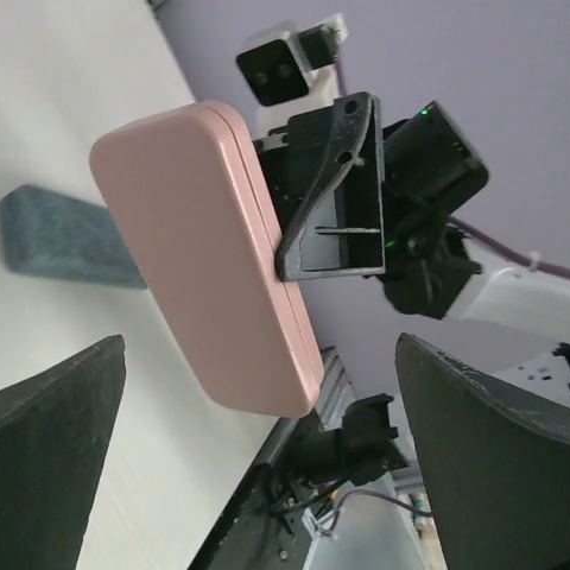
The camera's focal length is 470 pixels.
Input: What is the lateral distance, with direction, from the gripper tips to the pink case located at <178, 175>? (in cm)
Output: left 3.3cm
Input: I'd like the distance from the camera to the pink case located at <178, 175>. (in cm)
Output: 18.8cm
